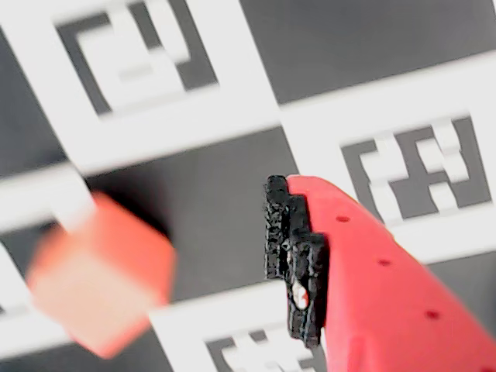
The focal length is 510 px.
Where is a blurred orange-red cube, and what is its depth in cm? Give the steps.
Position in the image: (100, 276)
Edges: (59, 323), (148, 225)
Size in pixels = √((148 − 59)² + (323 − 225)²) = 132 px
Actual size ≈ 3.8 cm
Depth = focal length × actual size / size in pixels = 510 × 3.8 / 132 = 14.7 cm
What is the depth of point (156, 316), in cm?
17.7
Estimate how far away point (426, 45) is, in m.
0.134
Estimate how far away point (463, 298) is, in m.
0.172
